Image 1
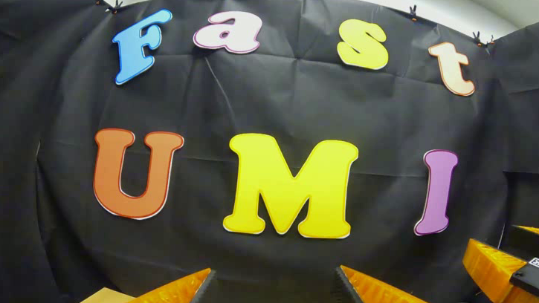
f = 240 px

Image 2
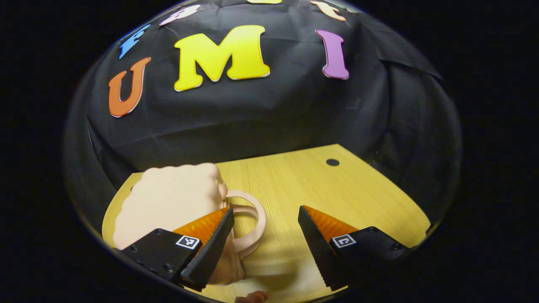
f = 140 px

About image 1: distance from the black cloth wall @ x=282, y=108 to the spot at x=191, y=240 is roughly 0.444 meters
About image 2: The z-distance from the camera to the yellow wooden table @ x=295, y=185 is 0.376 meters.
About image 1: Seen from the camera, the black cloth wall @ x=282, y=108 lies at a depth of 0.585 meters.
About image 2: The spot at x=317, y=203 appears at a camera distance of 0.300 meters.
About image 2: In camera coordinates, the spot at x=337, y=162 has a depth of 0.454 meters.
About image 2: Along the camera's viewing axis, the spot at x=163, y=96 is 0.312 meters out.
